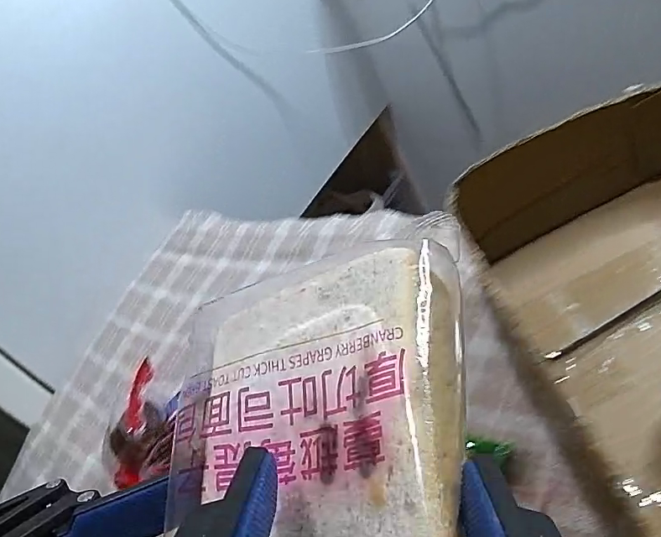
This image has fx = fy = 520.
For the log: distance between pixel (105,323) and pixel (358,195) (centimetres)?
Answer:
About 50.2cm, straight-line.
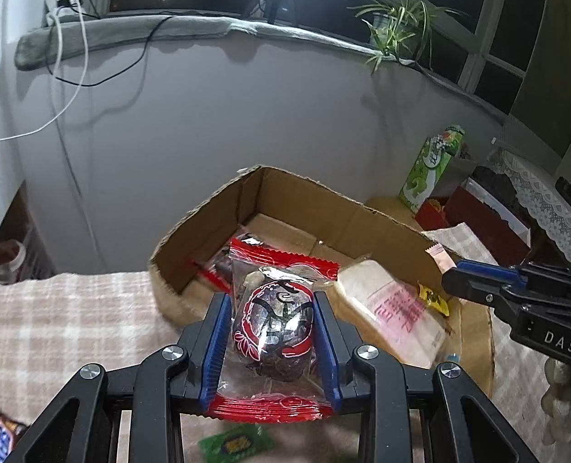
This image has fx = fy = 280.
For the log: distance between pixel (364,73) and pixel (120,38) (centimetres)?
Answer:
About 51.9cm, straight-line.
